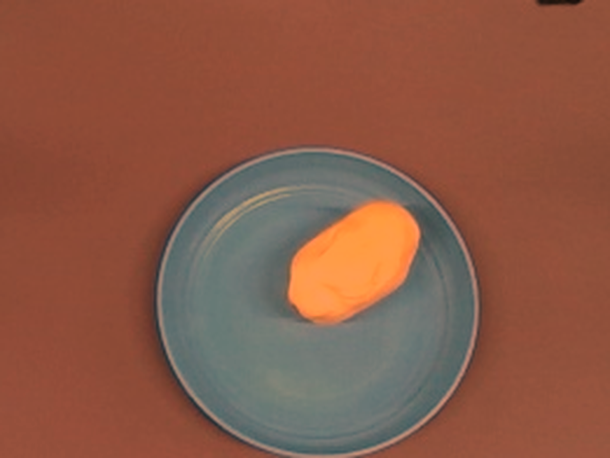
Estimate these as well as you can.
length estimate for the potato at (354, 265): 8.7 centimetres
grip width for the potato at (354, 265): 5.3 centimetres
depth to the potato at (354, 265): 53.2 centimetres
